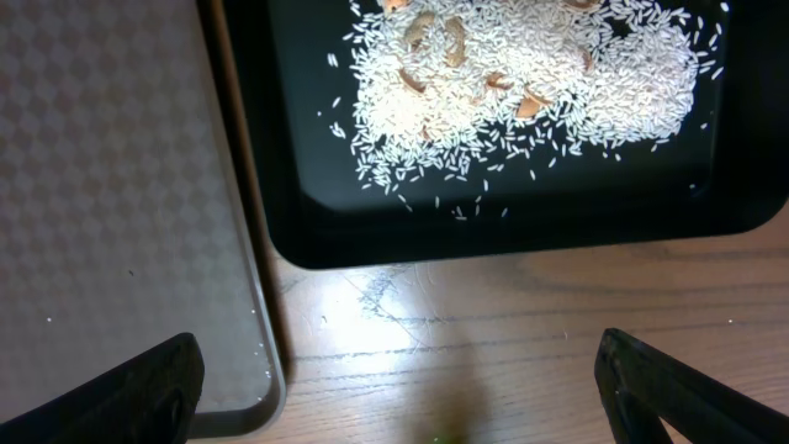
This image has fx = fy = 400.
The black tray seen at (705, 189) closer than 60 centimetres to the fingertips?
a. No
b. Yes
b
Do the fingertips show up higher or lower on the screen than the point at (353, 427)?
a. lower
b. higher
b
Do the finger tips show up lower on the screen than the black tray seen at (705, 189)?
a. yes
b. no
a
